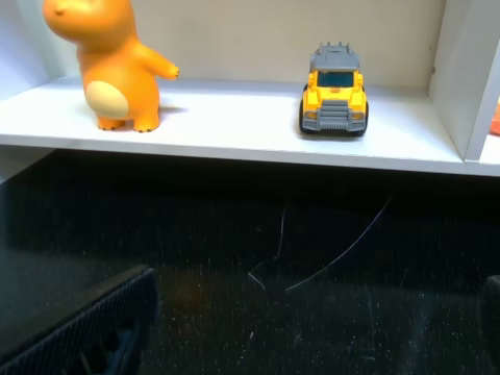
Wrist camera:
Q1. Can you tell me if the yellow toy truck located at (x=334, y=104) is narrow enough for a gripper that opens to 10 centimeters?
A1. Yes.

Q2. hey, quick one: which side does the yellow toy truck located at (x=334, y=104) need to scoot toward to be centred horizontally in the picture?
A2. left

